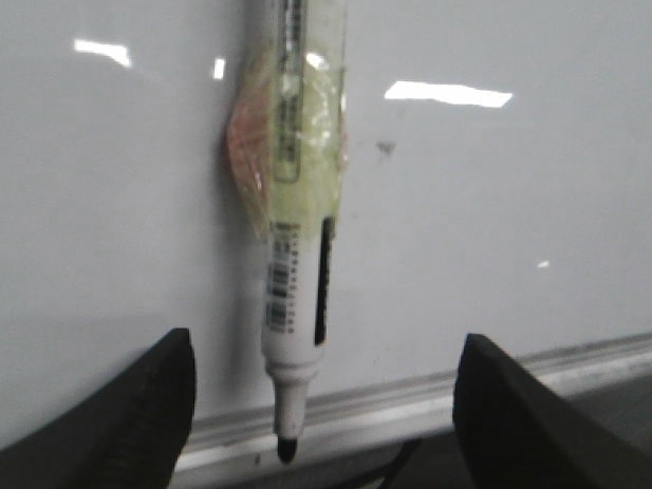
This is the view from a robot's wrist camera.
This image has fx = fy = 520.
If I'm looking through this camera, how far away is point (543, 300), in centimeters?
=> Approximately 19.5 cm
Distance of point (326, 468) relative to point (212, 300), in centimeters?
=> Approximately 17.8 cm
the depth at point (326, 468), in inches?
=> Approximately 11.1 in
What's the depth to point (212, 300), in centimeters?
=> Approximately 14.0 cm
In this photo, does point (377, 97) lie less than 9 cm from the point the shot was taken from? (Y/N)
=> N
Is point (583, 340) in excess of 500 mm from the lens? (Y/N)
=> N
